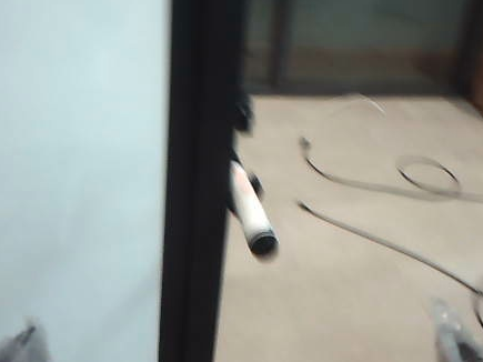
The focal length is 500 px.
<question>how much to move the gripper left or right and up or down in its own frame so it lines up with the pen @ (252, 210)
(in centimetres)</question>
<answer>Left 1.3 cm, down 10.0 cm.</answer>
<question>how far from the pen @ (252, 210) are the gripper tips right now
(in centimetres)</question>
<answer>About 18.4 cm.</answer>
